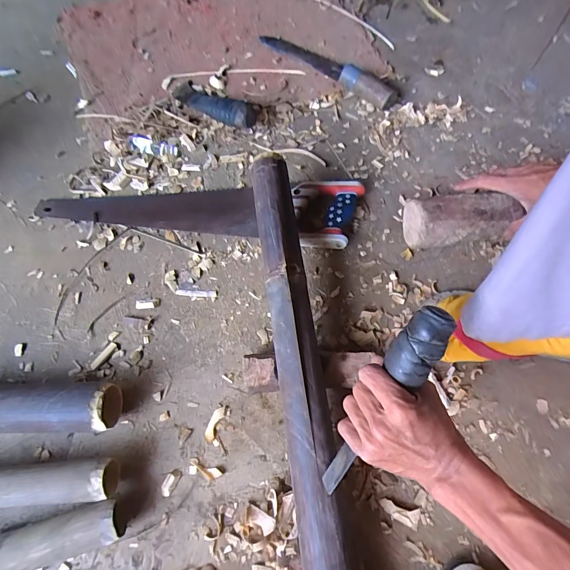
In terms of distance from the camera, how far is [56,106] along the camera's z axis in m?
0.696

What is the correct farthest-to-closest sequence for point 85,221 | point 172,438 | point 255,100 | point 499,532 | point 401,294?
point 255,100 > point 85,221 > point 401,294 > point 172,438 > point 499,532

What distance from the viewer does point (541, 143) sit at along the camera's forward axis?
597mm

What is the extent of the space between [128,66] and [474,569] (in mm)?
955

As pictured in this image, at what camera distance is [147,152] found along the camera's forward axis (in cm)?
61.1

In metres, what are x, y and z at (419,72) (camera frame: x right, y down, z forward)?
(0.251, -0.399, 0.673)

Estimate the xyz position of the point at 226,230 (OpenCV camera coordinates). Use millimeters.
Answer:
(-90, -83, 552)

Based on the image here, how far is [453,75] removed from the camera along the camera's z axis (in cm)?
66.6

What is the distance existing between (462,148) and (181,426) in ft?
2.018

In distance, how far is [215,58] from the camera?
71.8 cm

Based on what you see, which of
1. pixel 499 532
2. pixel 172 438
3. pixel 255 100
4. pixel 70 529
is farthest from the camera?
pixel 255 100

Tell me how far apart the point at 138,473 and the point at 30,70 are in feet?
2.691

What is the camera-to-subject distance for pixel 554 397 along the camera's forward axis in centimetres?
45.9

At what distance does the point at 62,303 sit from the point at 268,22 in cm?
67.2

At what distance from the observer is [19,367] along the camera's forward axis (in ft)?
1.593

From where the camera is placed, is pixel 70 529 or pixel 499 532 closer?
pixel 499 532

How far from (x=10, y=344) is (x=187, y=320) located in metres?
0.244

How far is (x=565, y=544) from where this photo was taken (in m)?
0.225

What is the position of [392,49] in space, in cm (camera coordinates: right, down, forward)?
(20.7, -45.5, 69.4)

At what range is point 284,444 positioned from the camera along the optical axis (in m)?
0.441

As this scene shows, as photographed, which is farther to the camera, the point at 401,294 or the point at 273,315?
the point at 401,294

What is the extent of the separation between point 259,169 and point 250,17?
1.576 ft

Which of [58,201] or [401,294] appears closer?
[401,294]
